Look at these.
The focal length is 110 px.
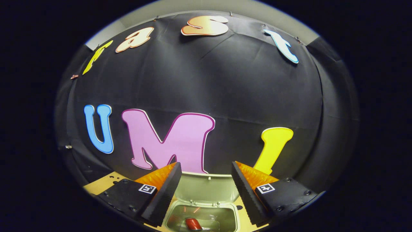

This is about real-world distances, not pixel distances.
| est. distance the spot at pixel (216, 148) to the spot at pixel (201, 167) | 103 millimeters. |
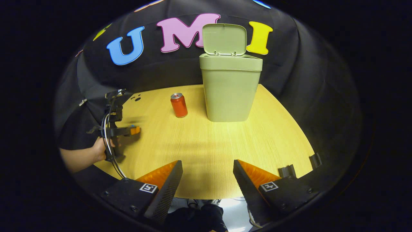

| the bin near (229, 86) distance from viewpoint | 318 millimeters. |
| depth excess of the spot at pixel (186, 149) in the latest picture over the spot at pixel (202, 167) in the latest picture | 55 millimeters. |
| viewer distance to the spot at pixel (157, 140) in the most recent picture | 387 millimeters. |
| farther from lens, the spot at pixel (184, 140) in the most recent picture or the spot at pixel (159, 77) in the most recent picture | The spot at pixel (159, 77) in the most recent picture. |
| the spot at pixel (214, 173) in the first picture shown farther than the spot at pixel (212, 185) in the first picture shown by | 157 millimeters. |
